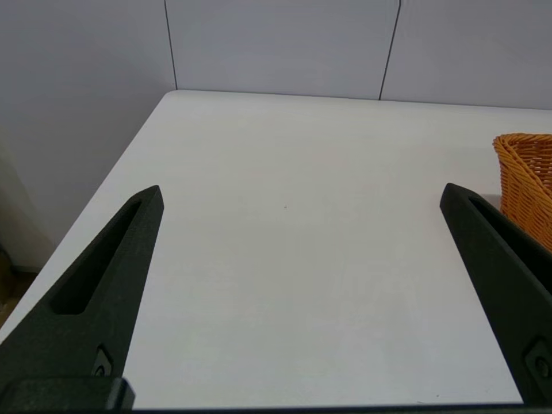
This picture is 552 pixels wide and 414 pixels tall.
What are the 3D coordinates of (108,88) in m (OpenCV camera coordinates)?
(-0.323, -0.229, 0.718)

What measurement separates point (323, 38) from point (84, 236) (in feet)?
1.637

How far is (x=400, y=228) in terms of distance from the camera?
0.433 metres

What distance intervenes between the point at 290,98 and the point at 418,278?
439 mm

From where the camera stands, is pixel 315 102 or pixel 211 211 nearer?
pixel 211 211

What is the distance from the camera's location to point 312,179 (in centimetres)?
50.0

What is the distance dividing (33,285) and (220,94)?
468 millimetres

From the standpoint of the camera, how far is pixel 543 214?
0.350 meters

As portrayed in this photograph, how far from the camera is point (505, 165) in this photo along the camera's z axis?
0.402 metres

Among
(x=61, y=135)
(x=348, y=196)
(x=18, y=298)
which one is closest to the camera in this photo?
(x=348, y=196)

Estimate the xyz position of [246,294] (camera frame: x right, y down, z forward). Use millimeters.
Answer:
(-28, 83, 350)

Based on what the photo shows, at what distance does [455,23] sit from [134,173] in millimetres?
575

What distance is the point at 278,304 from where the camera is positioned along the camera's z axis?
344mm

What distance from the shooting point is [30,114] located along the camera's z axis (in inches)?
30.00

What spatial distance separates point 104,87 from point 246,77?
27.5cm

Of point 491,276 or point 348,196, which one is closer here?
point 491,276

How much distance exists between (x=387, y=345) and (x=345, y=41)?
52.6 centimetres

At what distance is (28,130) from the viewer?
78.7 centimetres

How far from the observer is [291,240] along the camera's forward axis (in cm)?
41.0

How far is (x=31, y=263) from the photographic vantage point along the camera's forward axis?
1.175 metres

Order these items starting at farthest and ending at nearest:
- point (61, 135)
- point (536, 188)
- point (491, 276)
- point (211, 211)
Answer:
point (61, 135) → point (211, 211) → point (536, 188) → point (491, 276)

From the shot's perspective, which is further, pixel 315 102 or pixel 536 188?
pixel 315 102

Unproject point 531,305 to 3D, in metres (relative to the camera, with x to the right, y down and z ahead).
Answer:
(0.056, 0.022, 0.080)
